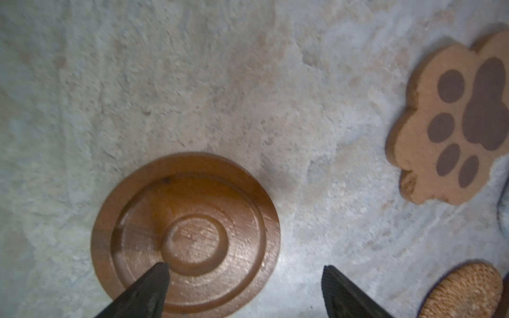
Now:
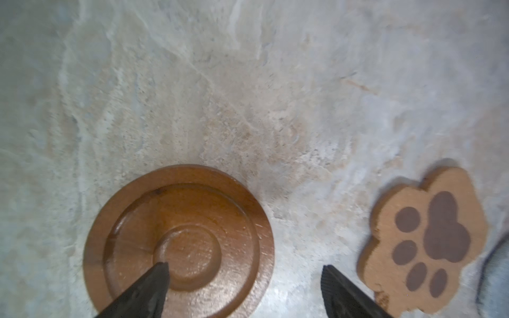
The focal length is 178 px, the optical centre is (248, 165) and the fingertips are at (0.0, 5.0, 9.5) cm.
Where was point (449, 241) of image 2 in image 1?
[488, 123]
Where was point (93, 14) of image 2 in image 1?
out of view
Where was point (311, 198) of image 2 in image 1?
[346, 45]
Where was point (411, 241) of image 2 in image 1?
[449, 115]
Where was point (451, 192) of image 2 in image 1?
[502, 60]
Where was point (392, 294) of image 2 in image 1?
[420, 175]
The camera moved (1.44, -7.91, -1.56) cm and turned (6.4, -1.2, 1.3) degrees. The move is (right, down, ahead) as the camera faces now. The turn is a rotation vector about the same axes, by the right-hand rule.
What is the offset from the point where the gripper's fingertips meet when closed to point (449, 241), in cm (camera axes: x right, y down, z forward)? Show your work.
In image 1: (488, 123)
Lens distortion: small
With the camera's turn undone = (488, 123) rotated by (-6.4, 1.2, -1.3) degrees = (493, 137)
Disparity in y = 137 − 241 = -104 px
Pixels from centre = 137 − 165 = -28 px
Depth = (focal length × move down − pixels from centre × move ahead) ÷ disparity = (178 × (-7.91) − (-28) × (-1.56)) ÷ (-104) = (-1407.98 − 43.68) ÷ (-104) = -1451.66 ÷ (-104) = 14.0 cm
Right of the camera ≈ 15.9 cm
Down from the camera ≈ 5.5 cm
From the fingertips = (right, down, depth) − fingertips = (15.9, 5.5, 14.0) − (0.0, 5.0, 9.5) = (15.9, 0.5, 4.5) cm
Between the fingers? no
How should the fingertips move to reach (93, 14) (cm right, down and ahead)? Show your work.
In image 1: out of view, so can't triangulate
Depth by eye ≈ 9.2 cm
Right of the camera ≈ -8.0 cm
Down from the camera ≈ -7.4 cm
From the fingertips = (right, down, depth) − fingertips = (-8.0, -7.4, 9.2) − (0.0, 5.0, 9.5) = (-8.0, -12.4, -0.3) cm
Between the fingers? no
